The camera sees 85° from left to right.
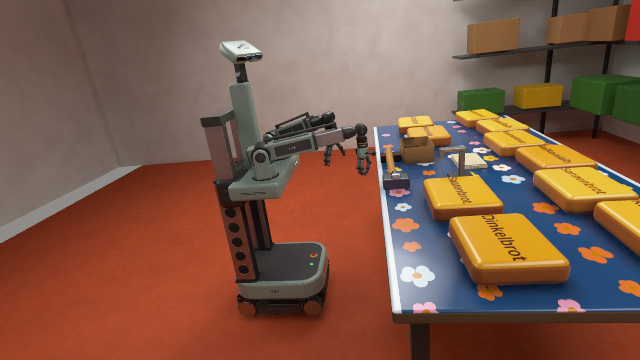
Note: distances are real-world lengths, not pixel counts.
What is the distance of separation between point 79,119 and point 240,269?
4842 millimetres

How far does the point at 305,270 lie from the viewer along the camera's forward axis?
217.2 centimetres

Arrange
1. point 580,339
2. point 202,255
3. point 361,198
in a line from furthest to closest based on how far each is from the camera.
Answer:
1. point 361,198
2. point 202,255
3. point 580,339

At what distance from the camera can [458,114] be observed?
9.869 ft

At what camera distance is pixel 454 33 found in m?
4.768

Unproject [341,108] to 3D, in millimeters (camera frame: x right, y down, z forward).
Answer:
(329, -1094, 5324)

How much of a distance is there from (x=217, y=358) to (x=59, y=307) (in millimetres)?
1468

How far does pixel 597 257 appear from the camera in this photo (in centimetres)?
114.7

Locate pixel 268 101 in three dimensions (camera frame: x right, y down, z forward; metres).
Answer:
(-0.802, -1.223, 5.419)

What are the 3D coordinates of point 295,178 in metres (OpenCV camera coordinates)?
(-0.319, -0.020, 4.535)

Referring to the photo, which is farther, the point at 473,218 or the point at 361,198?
the point at 361,198

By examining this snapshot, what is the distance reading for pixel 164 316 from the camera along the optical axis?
231.7 centimetres

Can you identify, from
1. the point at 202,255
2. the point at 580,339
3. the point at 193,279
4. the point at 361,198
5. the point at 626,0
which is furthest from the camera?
the point at 626,0

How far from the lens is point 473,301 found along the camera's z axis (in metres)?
1.027

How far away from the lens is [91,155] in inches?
219.22

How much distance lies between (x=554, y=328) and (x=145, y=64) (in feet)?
19.525

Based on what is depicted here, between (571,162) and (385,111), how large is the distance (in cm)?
369.5

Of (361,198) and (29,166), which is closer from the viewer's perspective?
(361,198)

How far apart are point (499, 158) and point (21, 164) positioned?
5437 millimetres

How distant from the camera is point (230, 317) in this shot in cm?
223.3

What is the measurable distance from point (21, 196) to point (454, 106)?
234.51 inches

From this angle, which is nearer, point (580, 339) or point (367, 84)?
point (580, 339)

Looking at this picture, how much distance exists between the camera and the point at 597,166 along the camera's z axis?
1.680 m
